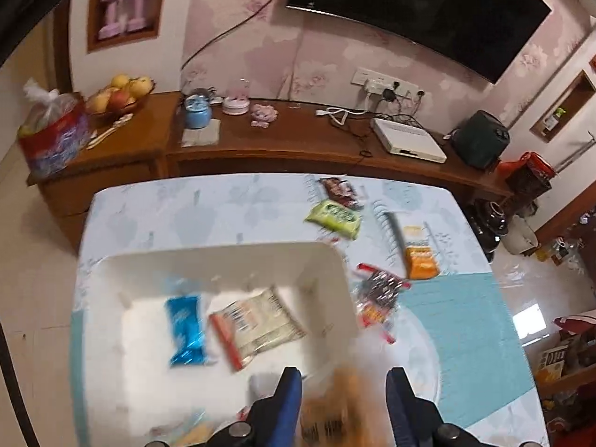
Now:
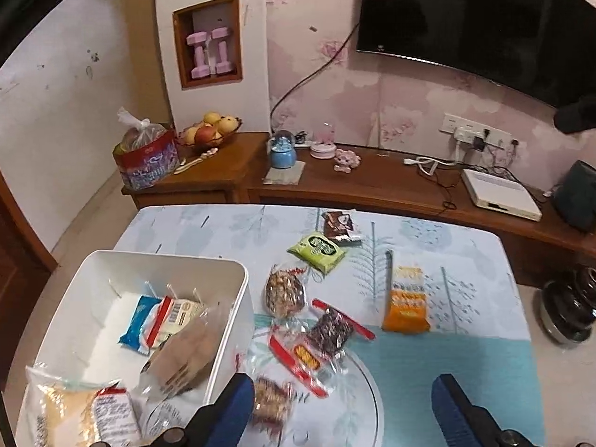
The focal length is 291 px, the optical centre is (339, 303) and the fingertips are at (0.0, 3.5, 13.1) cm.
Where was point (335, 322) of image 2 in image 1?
[390, 282]
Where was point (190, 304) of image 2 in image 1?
[246, 300]
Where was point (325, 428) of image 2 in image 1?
[404, 365]
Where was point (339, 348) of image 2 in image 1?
[395, 302]
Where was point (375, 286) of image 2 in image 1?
[388, 245]
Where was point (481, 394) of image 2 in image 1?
[491, 317]
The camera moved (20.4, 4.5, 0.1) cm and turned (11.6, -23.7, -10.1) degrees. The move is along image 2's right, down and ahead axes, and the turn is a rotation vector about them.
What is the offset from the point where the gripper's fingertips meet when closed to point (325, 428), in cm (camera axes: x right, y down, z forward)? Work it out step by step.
Same point in image 1: (404, 365)
Lens distortion: small
Corrected for the turn = (404, 365) rotated by (-11.6, 23.7, 10.1) degrees = (542, 479)
Parallax in x = 542 - 325 = 217 px
Pixels from centre = 542 - 339 = 203 px
Depth = (focal length * move right - pixels from centre * move ahead) / parallax = (291 * 20.4 - 203 * 0.1) / 217 = (5936.4 - 20.3) / 217 = 5916.1 / 217 = 27.3 cm
Right of the camera ≈ -1.4 cm
Down from the camera ≈ 12.6 cm
From the fingertips = (right, down, depth) - fingertips = (-1.4, 12.6, 27.3) - (0.0, 3.5, 13.1) = (-1.4, 9.1, 14.2) cm
Between the fingers? no
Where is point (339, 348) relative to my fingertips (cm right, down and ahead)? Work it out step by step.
Same point in image 1: (395, 302)
Lens distortion: small
Corrected for the turn = (395, 302) rotated by (-11.6, 23.7, 10.1) degrees = (536, 393)
Parallax in x = 536 - 339 = 197 px
Pixels from centre = 536 - 339 = 197 px
Depth = (focal length * move right - pixels from centre * move ahead) / parallax = (291 * 20.4 - 197 * 0.1) / 197 = (5936.4 - 19.7) / 197 = 5916.7 / 197 = 30.0 cm
Right of the camera = (x - centre x) * depth / focal length = (339 - 339) * 30.0 / 291 = 0.0 cm
Down from the camera = (y - centre y) * depth / focal length = (348 - 303) * 30.0 / 291 = 4.6 cm
From the fingertips = (right, down, depth) - fingertips = (0.0, 4.6, 30.0) - (0.0, 3.5, 13.1) = (0.0, 1.1, 16.9) cm
Between the fingers? no
